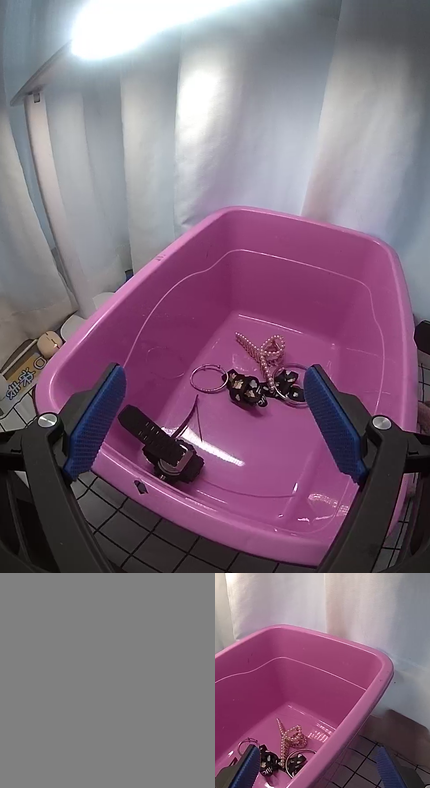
Prompt: Give me the range from the camera to the spot at 311,639. In cm, please. Round it. Leave out the unit.
Response: 33

Prompt: I need to know which of the spot at 227,665 and the spot at 408,611 is farther from the camera.
Response: spot at 227,665

Prompt: From the camera, how far is the spot at 289,779 (cm)? Round it. Leave out the unit.
Response: 32

Prompt: For this image, is the camera closer to the spot at 272,681 or not, when compared with the spot at 215,657? (yes/no)
Response: No

